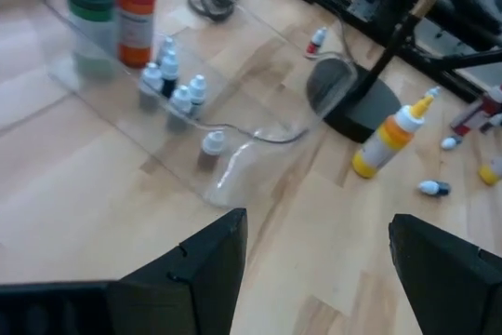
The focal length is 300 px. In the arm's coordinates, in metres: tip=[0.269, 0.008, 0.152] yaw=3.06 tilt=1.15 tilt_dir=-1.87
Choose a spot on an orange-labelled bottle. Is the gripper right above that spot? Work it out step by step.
Orange-labelled bottle: at (136, 41)
Going straight down, the gripper lands at: (216, 330)
Gap right in the picture ≈ -0.135 m
Gap up in the picture ≈ 0.231 m
Picture right, in the arm's axes = (cos(yaw), sin(yaw)) = (cos(3.06), sin(3.06)) = (-0.997, 0.082)
Picture up, in the arm's axes = (-sin(yaw), cos(yaw)) = (-0.082, -0.997)
Move = gap right · picture right + gap up · picture up = -0.135 · (-0.997, 0.082) + 0.231 · (-0.082, -0.997) = (0.116, -0.241) m
Goal = tip + move = (0.269, 0.008) + (0.116, -0.241) = (0.385, -0.233) m
Length of the move = √(0.116² + (-0.241)²) = 0.267 m
Lined up (within 0.02 m)? 0.267 ≥ 0.02, so no
